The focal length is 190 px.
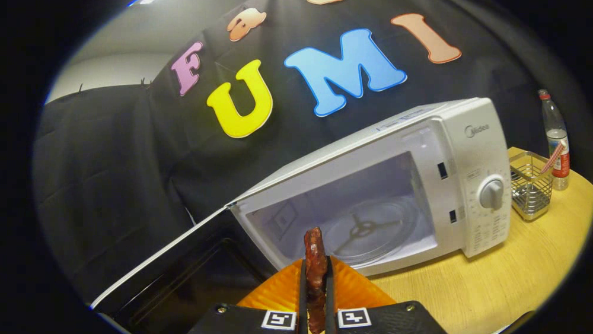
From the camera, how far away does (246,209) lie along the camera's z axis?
0.928 ft

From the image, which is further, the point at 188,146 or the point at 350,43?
the point at 188,146

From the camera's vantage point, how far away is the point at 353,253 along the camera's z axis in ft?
1.010

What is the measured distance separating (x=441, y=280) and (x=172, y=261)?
13.94 inches

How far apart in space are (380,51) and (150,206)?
126.3 cm

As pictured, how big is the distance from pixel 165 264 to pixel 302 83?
26.29 inches

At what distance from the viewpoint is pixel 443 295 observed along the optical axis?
144 millimetres

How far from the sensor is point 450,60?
0.406 metres

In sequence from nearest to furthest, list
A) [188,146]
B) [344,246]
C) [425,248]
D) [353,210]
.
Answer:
1. [425,248]
2. [344,246]
3. [353,210]
4. [188,146]

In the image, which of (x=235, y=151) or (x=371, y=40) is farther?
(x=235, y=151)

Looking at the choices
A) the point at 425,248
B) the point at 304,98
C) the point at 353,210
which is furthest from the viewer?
the point at 304,98

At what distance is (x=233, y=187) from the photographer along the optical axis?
814mm

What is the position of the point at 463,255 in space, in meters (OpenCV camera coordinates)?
(0.252, 0.151, 0.182)

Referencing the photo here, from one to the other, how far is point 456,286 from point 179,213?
1151mm

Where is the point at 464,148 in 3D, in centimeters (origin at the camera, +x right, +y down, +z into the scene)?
(16.4, -2.6, 13.9)

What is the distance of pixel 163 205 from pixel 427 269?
3.679 ft

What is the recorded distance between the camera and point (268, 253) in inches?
11.37

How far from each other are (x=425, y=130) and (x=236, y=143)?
71.5 cm

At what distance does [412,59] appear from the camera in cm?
46.4

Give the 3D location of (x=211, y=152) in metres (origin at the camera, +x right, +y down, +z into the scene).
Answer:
(-0.384, -0.079, 0.824)

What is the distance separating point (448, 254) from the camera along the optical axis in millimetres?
207

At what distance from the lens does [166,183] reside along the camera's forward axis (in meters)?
0.915

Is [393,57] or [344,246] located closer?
[344,246]
